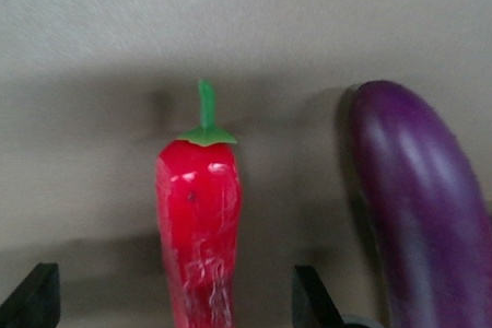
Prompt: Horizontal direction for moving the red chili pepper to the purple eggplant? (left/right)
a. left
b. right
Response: b. right

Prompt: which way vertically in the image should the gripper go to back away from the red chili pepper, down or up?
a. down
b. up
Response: a. down

